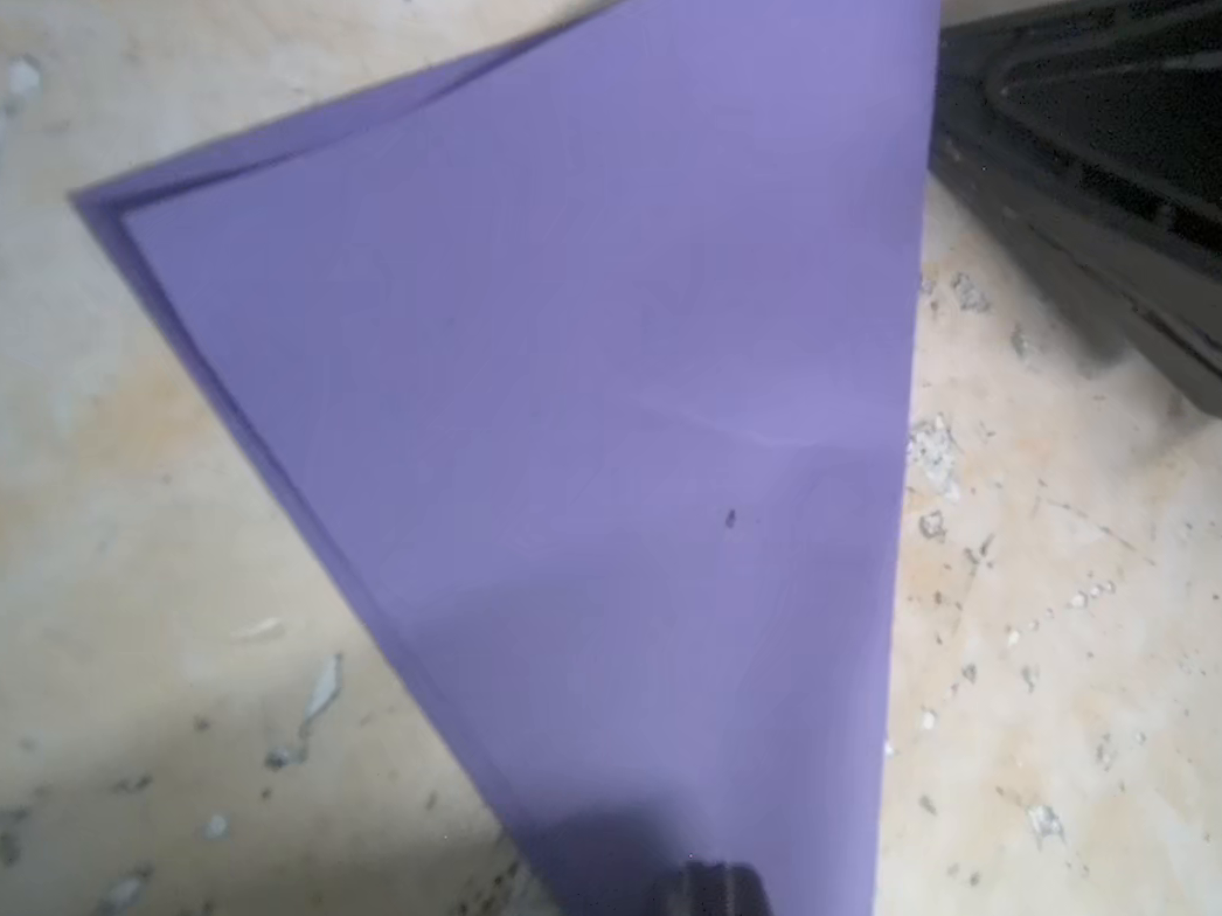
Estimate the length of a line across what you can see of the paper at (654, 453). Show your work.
Actual span: about 9.0 cm
Endpoints: (224, 420), (902, 472)
Apparent span = sqrt((902 - 224)^2 + (472 - 420)^2) = 680 px
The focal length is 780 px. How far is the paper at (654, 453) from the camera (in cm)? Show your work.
Distance = focal length * actual span / apparent span = 780 * 9.0 / 680 = 10.3 cm
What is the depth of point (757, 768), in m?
0.10
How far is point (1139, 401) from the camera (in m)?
0.17
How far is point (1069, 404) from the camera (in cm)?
15.2
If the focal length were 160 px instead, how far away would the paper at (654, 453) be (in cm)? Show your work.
Distance = focal length * actual span / apparent span = 160 * 9.0 / 680 = 2.1 cm
